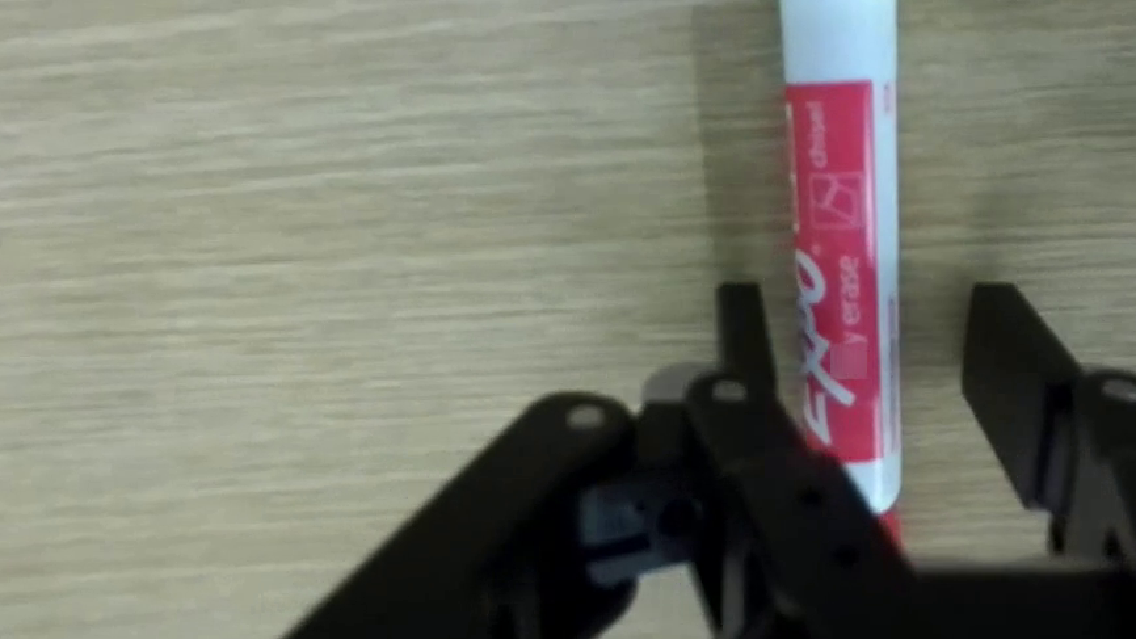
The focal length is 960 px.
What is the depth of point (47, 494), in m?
0.183
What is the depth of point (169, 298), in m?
0.173
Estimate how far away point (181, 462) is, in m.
0.180
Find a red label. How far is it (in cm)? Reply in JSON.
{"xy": [829, 109], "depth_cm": 14.6}
